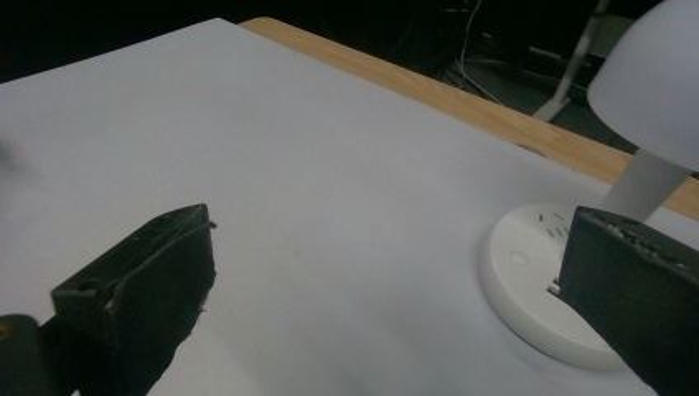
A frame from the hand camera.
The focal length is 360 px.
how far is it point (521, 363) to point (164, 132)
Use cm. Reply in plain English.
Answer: roughly 38.8 centimetres
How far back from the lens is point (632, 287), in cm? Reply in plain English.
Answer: That's 7.0 centimetres.
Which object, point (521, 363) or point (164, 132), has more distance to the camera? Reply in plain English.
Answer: That's point (164, 132).
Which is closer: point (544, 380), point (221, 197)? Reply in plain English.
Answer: The closer one is point (544, 380).
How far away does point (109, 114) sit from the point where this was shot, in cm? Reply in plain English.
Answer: Its depth is about 40.8 centimetres.
